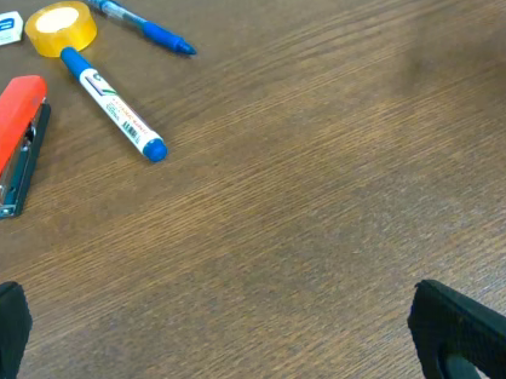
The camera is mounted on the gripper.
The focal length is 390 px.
Operator: Judging by the image, how wide do you think the yellow tape roll located at (x=61, y=27) is?
(A) 90 mm
(B) 18 mm
(C) 31 mm
(D) 53 mm
Robot: (D) 53 mm
Operator: Give the depth of the yellow tape roll located at (x=61, y=27) relative to the camera.
(A) 478 mm
(B) 712 mm
(C) 320 mm
(D) 1062 mm
Robot: (C) 320 mm
Operator: Which of the two, the blue-capped marker located at (x=147, y=141) or the blue pen located at (x=107, y=5), is further from the camera?
(A) the blue-capped marker
(B) the blue pen
Robot: (B) the blue pen
